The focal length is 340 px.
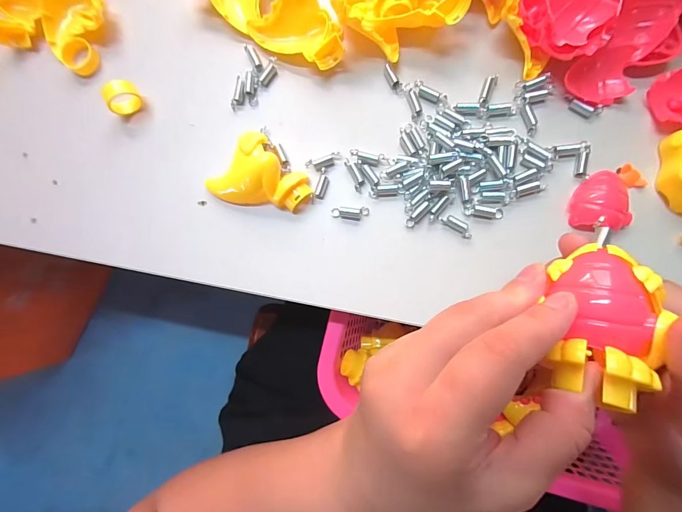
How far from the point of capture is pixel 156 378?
3.358ft

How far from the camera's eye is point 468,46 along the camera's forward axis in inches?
10.27

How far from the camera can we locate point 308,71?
267 mm

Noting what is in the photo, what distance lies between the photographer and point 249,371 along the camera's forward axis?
1.509 ft

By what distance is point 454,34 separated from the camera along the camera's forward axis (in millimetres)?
262

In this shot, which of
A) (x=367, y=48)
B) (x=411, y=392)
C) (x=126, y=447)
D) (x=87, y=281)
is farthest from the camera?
(x=126, y=447)

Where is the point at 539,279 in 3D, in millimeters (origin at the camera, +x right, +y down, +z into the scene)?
(92, 11, 157)

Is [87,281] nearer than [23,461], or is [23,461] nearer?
[87,281]

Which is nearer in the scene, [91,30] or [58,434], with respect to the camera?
[91,30]

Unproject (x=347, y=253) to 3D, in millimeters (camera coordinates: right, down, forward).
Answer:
(5, -2, 256)

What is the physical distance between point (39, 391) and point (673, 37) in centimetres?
164.7

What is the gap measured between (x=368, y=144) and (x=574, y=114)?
15.2cm

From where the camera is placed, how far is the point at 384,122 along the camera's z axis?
261 mm

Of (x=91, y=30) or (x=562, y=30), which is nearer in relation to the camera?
(x=562, y=30)

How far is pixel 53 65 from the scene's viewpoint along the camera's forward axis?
0.909 ft

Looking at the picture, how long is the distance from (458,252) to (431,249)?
20 mm

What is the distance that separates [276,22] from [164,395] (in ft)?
3.59

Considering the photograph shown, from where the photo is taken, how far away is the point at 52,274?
0.79 m

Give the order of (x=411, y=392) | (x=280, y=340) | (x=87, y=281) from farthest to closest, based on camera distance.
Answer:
1. (x=87, y=281)
2. (x=280, y=340)
3. (x=411, y=392)

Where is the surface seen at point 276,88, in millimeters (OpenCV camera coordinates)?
(-51, -132, 268)

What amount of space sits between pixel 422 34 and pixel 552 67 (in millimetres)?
98

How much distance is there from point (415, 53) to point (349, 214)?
0.14m

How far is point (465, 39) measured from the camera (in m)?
0.26
